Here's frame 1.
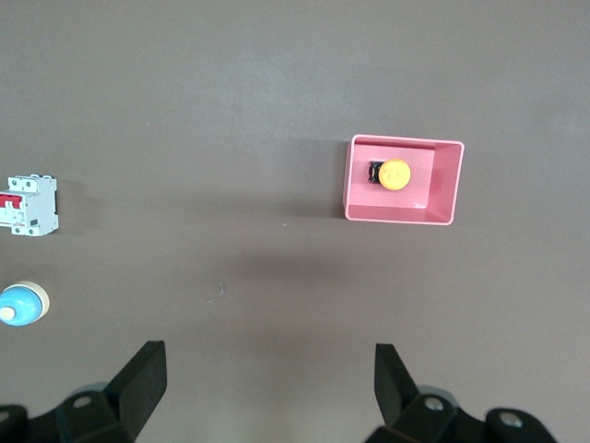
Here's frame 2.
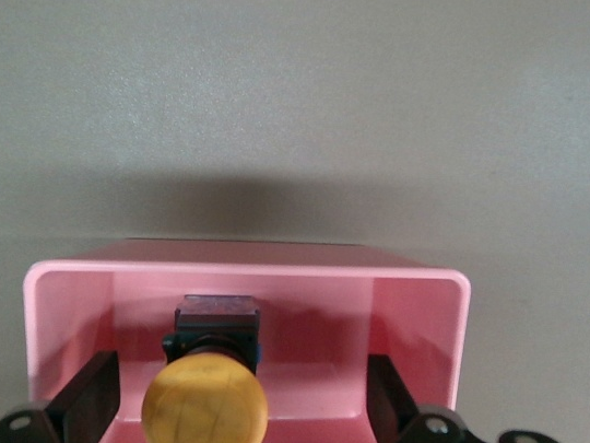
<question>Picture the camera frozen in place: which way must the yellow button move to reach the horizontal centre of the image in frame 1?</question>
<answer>Left</answer>
